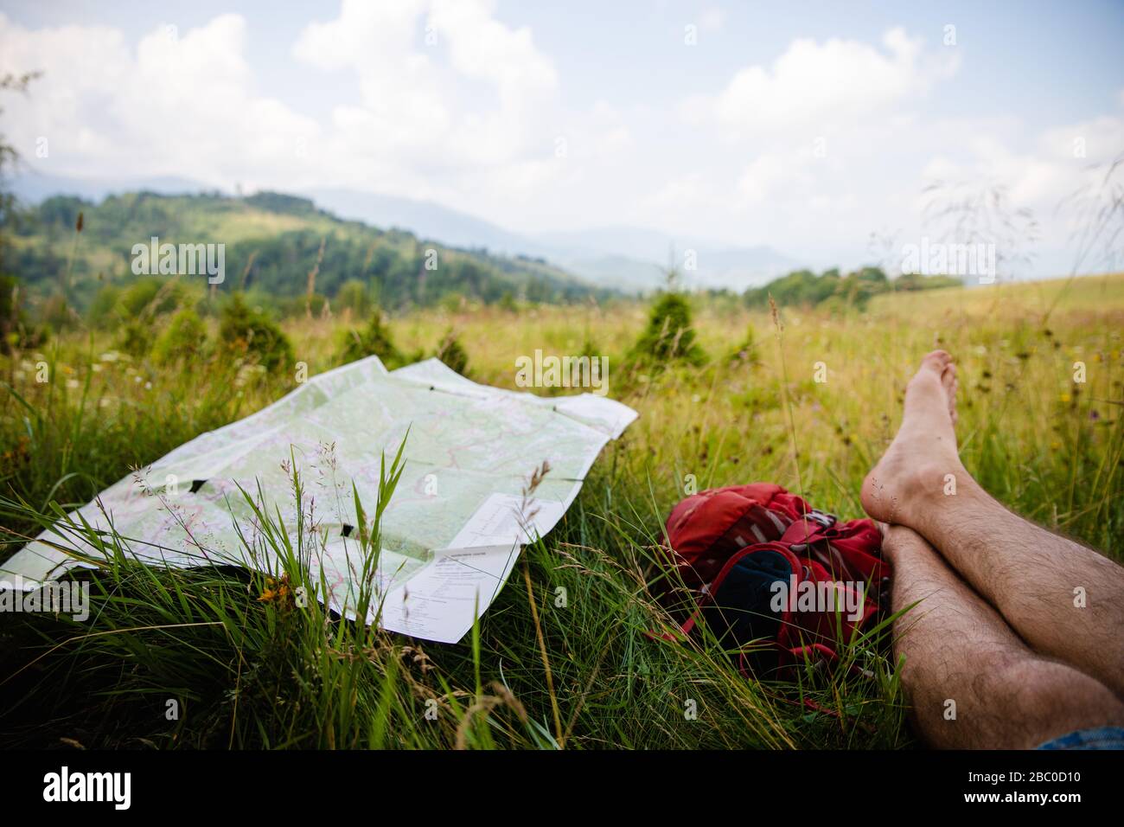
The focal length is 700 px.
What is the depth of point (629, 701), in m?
0.99
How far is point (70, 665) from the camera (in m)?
1.02
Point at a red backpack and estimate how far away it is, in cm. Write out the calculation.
Pixel: (774, 573)
Edge pixels: (667, 539), (886, 602)
Apparent span = sqrt((886 - 667)^2 + (602 - 539)^2) = 228 px
Real span ≈ 36.0 cm
Depth = focal length * real span / apparent span = 700 * 36.0 / 228 = 110.5 cm
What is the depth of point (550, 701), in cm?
102.6
